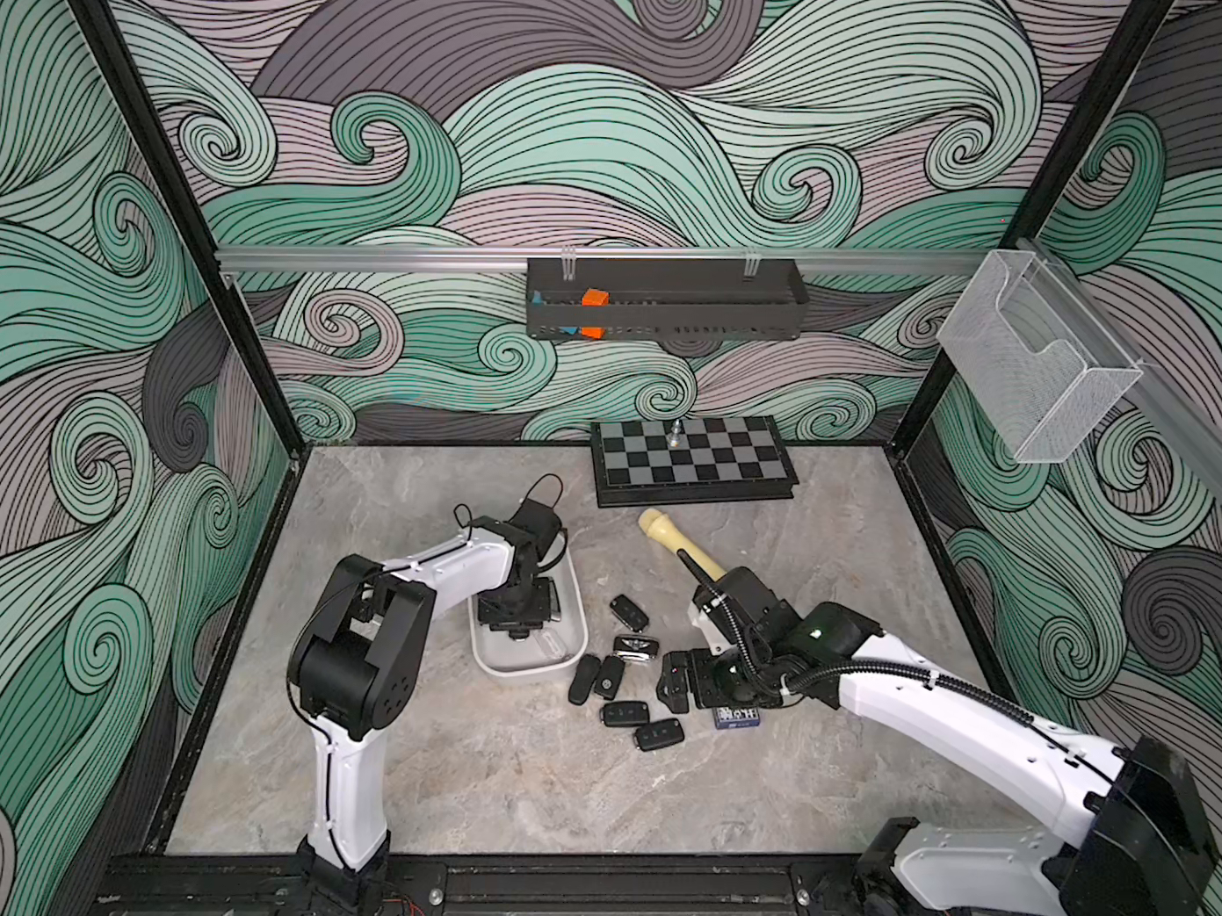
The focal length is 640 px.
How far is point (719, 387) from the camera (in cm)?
118.6
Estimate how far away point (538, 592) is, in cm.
90.8
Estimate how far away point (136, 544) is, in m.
0.828
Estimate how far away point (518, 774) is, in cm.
84.5
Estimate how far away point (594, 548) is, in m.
1.085
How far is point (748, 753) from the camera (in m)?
0.863
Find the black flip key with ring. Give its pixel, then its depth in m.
(621, 604), 0.999 m
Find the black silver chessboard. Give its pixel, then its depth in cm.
(676, 461), 115.7 cm
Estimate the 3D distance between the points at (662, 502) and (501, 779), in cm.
52.5
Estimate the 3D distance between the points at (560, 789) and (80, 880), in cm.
56.1
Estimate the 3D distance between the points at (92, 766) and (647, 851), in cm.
66.9
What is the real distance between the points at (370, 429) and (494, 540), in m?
0.666
